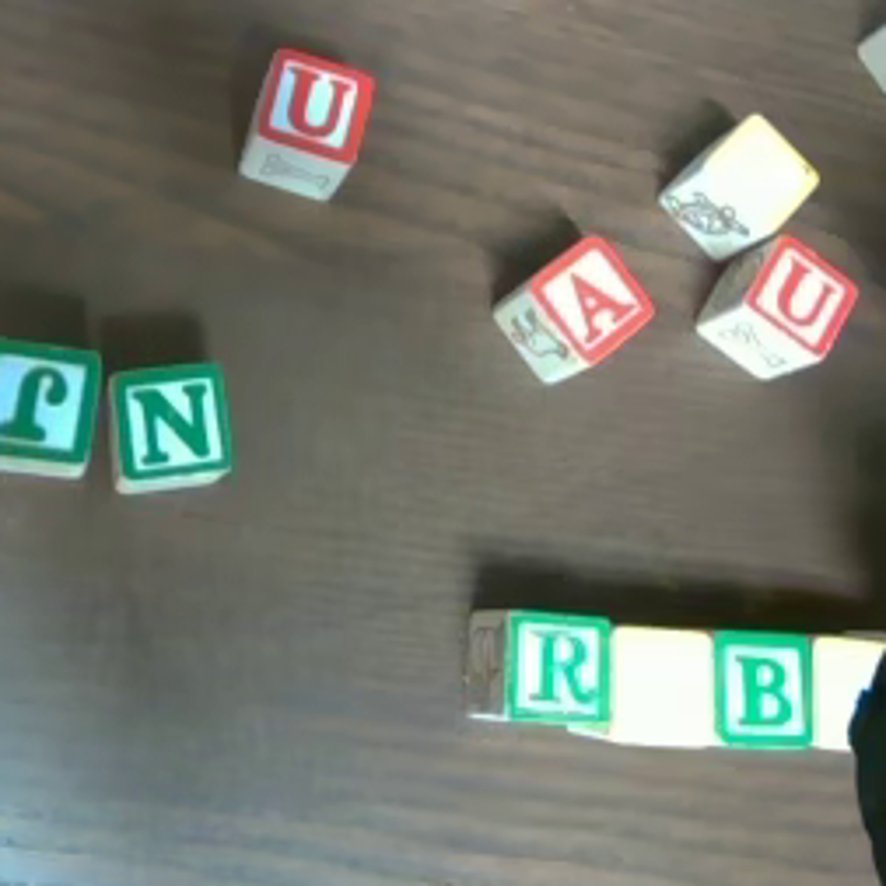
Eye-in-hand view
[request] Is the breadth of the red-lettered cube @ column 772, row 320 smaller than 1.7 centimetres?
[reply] no
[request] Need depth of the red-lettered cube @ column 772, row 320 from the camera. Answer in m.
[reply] ~0.34 metres
